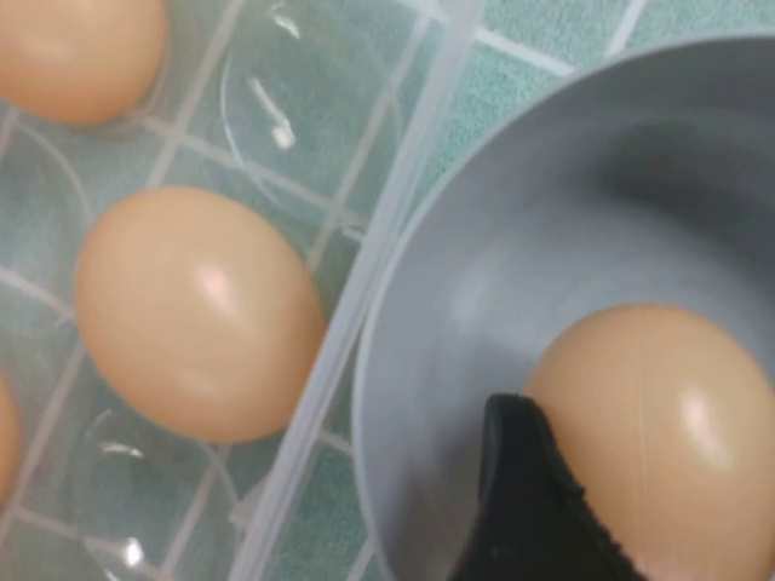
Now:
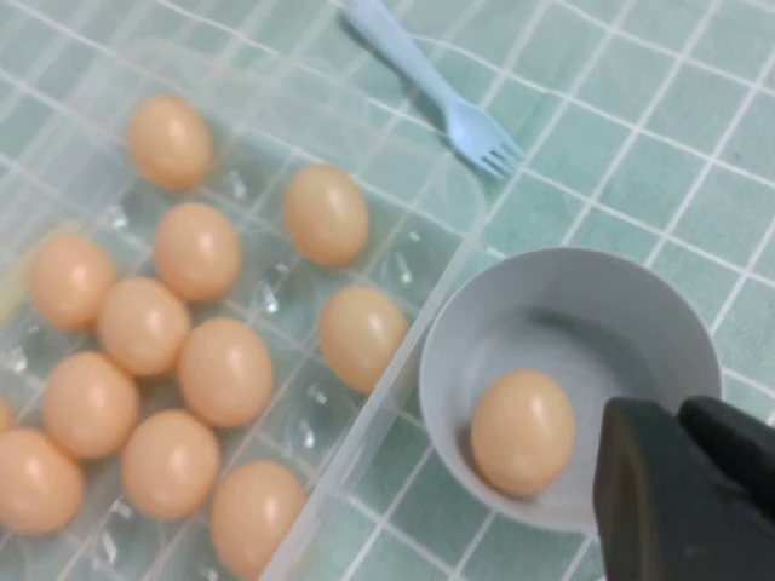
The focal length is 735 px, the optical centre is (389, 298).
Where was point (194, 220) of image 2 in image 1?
out of view
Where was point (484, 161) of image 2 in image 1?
out of view
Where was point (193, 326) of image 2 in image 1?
out of view
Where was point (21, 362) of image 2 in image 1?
out of view
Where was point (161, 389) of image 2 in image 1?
out of view
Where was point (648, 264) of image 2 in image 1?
out of view
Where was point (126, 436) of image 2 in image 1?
out of view
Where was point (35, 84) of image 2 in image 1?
out of view
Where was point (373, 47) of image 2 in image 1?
out of view
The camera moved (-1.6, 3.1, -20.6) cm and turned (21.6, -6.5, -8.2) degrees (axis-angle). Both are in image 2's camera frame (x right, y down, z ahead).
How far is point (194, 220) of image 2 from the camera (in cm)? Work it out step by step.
In image 1: out of view, so can't triangulate
Estimated depth ≈ 38.2 cm
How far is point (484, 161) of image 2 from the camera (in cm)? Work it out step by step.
In image 1: out of view, so can't triangulate
Estimated depth ≈ 40.2 cm
